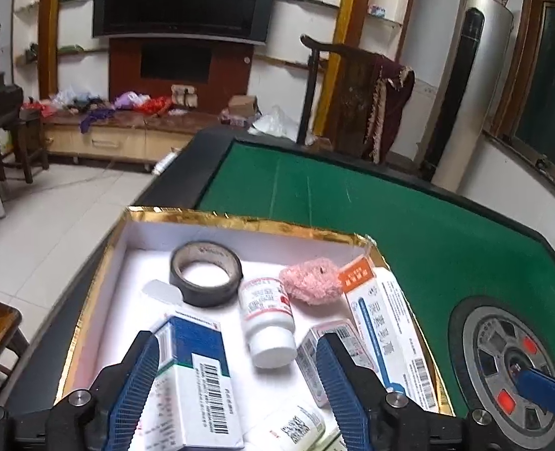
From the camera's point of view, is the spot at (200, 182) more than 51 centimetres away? no
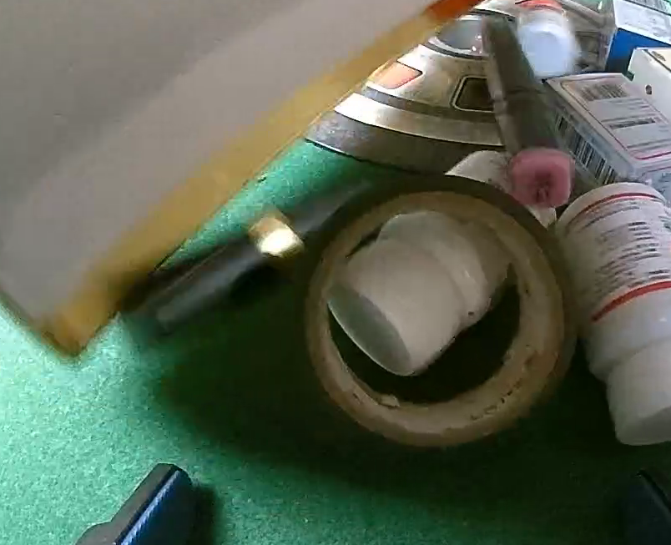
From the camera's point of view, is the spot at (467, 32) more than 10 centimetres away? yes
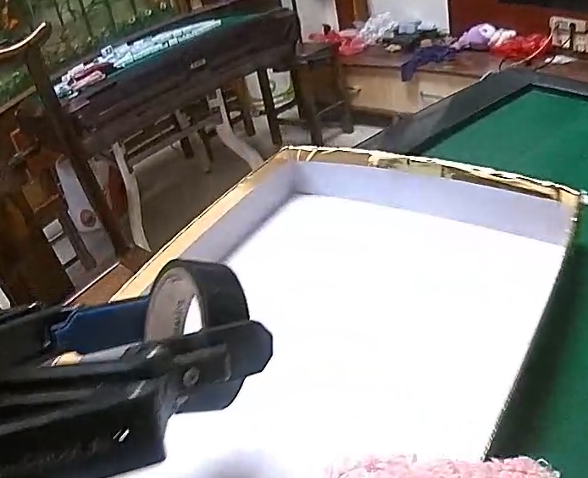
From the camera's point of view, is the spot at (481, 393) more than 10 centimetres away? yes
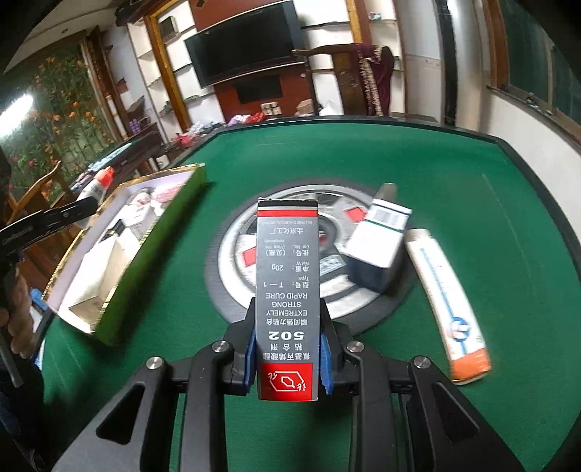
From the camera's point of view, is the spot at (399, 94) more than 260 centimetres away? no
